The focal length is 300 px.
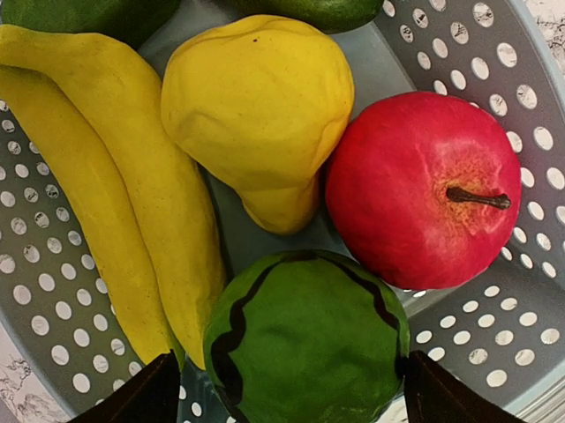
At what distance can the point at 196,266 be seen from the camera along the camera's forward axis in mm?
120

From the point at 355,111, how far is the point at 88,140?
0.404 ft

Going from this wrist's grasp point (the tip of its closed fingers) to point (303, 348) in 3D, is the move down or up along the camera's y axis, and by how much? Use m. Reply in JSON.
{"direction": "up", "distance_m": 0.017}

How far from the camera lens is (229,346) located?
83 mm

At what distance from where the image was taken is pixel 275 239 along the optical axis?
0.146 meters

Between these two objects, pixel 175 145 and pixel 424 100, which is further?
pixel 175 145

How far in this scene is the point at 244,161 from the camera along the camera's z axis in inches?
3.31

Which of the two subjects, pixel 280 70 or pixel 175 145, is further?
pixel 175 145

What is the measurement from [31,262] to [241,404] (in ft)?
0.356

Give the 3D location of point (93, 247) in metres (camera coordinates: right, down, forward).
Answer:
(-0.094, 0.014, 0.123)

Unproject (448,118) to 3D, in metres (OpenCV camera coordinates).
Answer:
(0.048, -0.029, 0.076)

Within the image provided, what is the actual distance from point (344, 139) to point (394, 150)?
0.018 metres

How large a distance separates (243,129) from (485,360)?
0.128 meters

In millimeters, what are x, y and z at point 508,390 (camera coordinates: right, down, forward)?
(83, 65, 77)

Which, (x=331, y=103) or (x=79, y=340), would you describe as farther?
(x=79, y=340)

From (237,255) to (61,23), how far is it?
0.138 m

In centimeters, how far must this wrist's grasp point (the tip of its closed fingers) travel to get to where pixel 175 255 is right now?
6.6

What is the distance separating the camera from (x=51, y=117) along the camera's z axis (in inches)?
3.54

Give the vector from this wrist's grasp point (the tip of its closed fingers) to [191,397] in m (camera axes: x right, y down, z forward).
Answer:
(-0.056, 0.049, 0.049)

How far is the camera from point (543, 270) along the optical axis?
0.097m

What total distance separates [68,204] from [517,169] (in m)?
0.207

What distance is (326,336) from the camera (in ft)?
0.258

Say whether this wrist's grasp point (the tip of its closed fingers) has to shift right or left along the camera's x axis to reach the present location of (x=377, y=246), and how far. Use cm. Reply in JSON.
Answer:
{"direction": "right", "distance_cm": 2.7}

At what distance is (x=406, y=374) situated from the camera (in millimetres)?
90

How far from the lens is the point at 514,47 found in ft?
0.206
